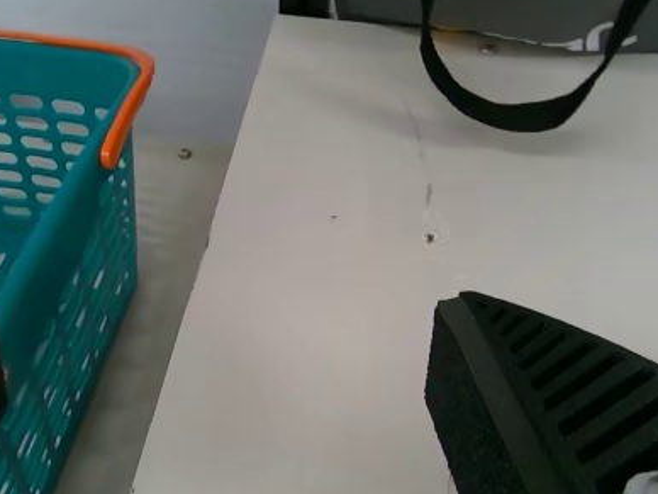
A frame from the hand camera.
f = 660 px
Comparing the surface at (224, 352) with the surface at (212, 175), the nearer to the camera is the surface at (224, 352).
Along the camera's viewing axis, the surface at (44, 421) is 0.357 m out.
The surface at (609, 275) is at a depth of 0.391 m.
